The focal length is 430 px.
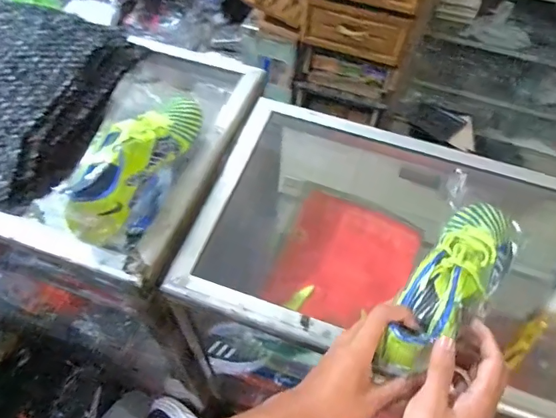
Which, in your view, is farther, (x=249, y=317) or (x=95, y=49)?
(x=95, y=49)

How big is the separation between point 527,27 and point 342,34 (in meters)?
0.691

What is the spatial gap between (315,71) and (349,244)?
1.303 metres

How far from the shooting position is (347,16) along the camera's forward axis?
1587 mm

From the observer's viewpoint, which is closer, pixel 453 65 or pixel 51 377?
pixel 51 377

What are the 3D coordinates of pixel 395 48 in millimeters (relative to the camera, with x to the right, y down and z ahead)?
(438, -601, 1603)

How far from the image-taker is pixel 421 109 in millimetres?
1832

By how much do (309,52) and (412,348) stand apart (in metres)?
1.584

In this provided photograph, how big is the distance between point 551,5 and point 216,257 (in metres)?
1.531

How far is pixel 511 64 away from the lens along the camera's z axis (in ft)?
5.647

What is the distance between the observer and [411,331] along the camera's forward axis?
1.364ft

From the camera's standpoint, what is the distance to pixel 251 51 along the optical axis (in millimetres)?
2017

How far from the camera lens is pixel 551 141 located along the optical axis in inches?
77.99

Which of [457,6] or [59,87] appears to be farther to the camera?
[457,6]

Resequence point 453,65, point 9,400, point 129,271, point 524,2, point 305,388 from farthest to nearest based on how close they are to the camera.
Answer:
1. point 453,65
2. point 524,2
3. point 9,400
4. point 129,271
5. point 305,388

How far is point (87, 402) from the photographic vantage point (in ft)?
3.977

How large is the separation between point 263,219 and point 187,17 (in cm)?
159.8

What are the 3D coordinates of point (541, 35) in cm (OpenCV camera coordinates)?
(99.0, -65.1, 161.1)

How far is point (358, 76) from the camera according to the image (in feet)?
5.919

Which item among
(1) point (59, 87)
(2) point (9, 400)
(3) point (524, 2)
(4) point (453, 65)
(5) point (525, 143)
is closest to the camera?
(1) point (59, 87)

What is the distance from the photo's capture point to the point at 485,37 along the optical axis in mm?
1670

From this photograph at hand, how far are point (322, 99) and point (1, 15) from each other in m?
1.440

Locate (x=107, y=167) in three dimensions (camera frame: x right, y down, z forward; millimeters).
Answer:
(-197, -47, 496)
